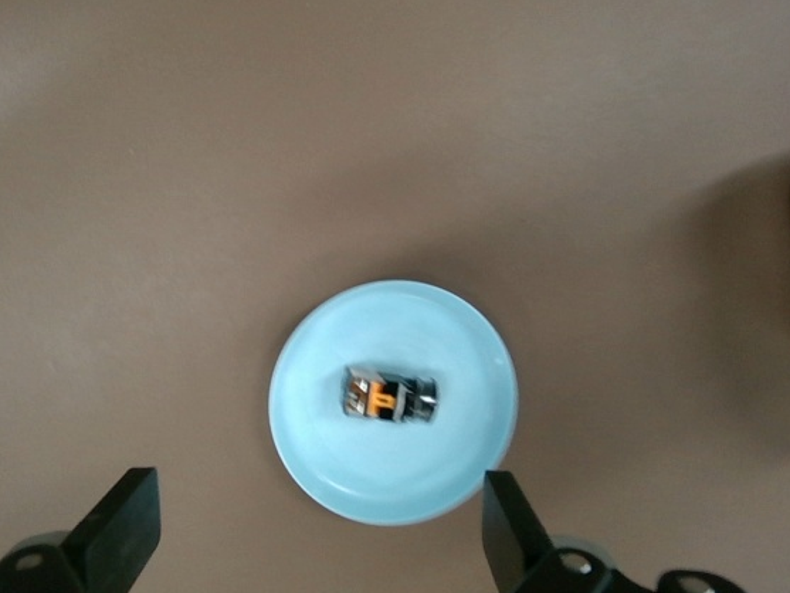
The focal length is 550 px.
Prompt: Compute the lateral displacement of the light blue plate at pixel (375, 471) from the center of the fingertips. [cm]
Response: right 2.5

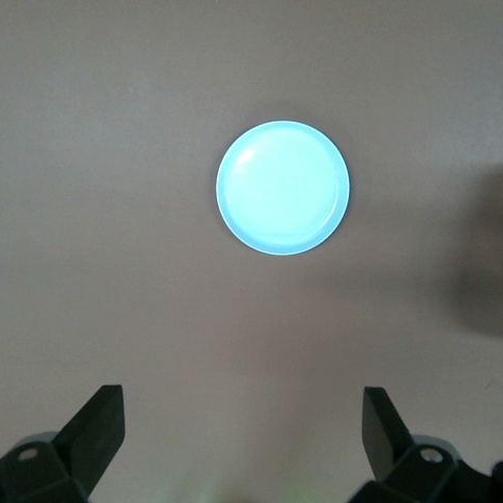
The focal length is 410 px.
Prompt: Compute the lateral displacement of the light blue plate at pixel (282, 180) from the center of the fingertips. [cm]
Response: right 2.9

